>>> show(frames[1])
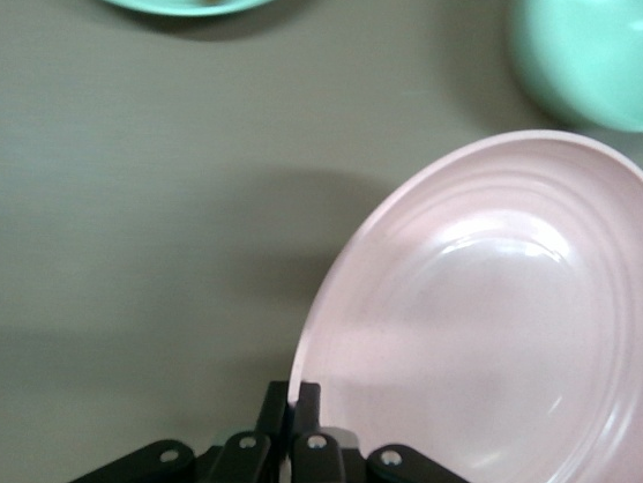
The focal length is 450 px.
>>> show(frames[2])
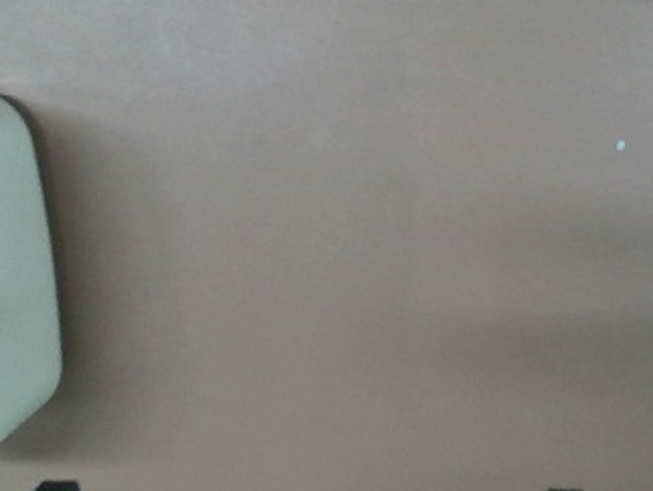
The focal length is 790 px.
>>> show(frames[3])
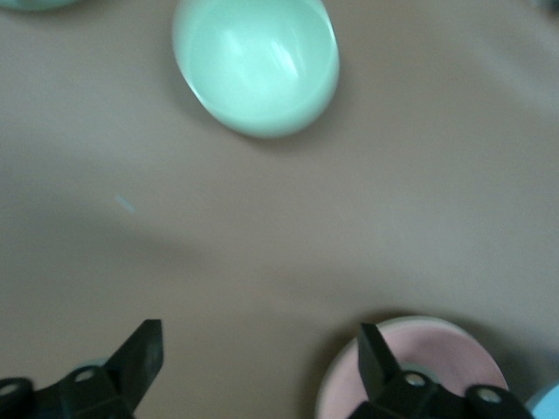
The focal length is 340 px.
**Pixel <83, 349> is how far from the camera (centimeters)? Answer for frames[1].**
25.4

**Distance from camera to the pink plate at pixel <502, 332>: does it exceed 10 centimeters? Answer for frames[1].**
yes

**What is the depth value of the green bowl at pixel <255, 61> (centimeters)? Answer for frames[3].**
32.7

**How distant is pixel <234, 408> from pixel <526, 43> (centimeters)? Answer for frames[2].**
35.4

